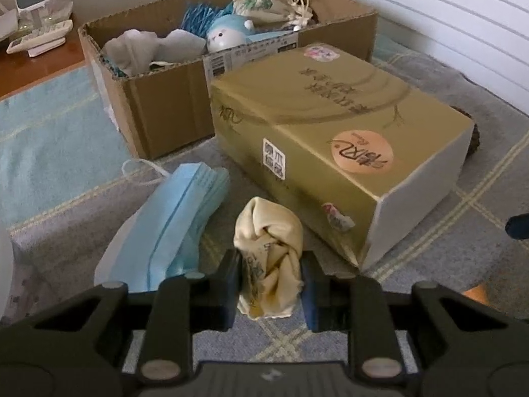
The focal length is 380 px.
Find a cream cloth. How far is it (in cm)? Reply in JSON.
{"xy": [268, 237], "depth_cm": 15.2}
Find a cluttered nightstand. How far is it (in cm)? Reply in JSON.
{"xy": [4, 75], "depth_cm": 51.5}
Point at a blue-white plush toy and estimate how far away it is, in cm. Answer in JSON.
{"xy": [229, 32], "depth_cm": 31.0}
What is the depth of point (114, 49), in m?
0.296
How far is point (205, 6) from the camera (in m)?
0.342
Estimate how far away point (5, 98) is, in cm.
33.8
